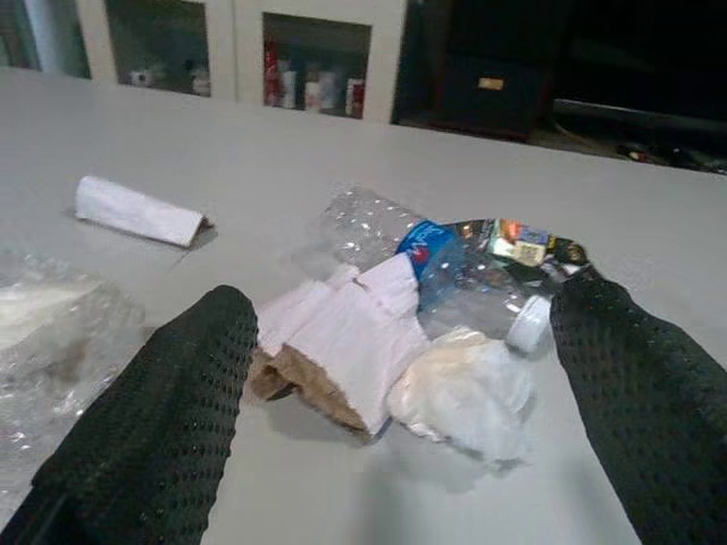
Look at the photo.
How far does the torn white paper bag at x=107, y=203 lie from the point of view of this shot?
325 millimetres
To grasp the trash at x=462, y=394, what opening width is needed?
53 millimetres
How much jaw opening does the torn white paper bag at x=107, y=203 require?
28 millimetres
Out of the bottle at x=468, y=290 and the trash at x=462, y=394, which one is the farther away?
the bottle
